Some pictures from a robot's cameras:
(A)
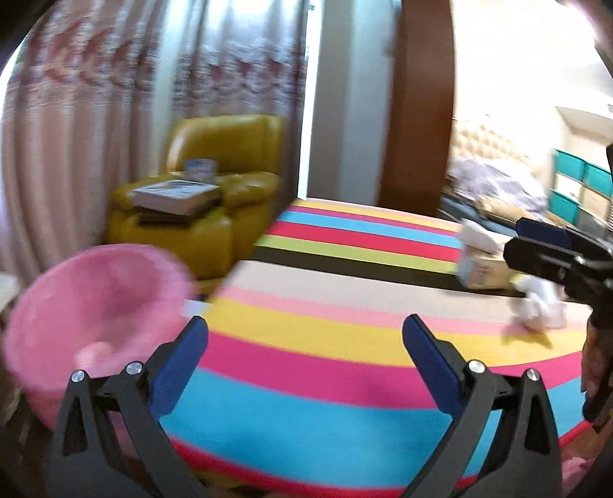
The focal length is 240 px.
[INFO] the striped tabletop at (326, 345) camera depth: 201 mm
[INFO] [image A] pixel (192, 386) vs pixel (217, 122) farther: pixel (217, 122)
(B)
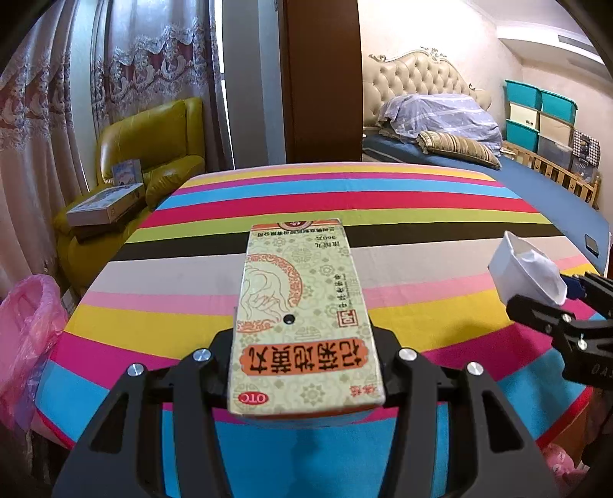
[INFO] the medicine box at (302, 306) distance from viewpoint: 87 mm
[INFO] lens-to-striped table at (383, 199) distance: 344 mm
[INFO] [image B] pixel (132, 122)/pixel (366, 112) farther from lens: pixel (366, 112)
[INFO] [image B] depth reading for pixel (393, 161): 1504 mm
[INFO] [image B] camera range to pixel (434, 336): 152 mm
